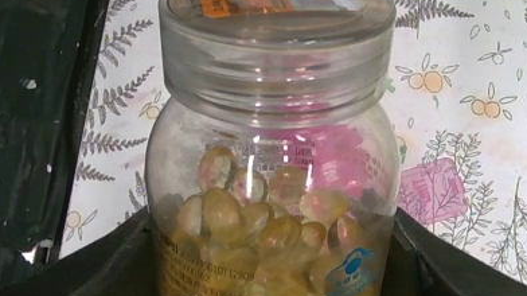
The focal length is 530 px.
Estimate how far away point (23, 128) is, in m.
0.30
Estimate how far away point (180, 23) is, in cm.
8.6
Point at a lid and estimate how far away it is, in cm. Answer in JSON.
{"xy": [269, 49], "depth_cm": 8.9}
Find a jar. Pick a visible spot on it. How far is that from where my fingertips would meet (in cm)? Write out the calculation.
Where the fingertips would meet: at (272, 204), depth ≈ 14.9 cm
Jar: at (272, 160), depth ≈ 9.7 cm
Forward = object depth - fingertip depth = 9.7 - 14.9 = -5.2 cm
Right of the fingertips ≈ 0.0 cm
Down from the fingertips ≈ -1.5 cm
Distance = √(forward² + right² + down²) = √((-5.2)² + 0.0² + (-1.5)²) = 5.4 cm
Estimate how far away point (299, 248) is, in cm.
9.6
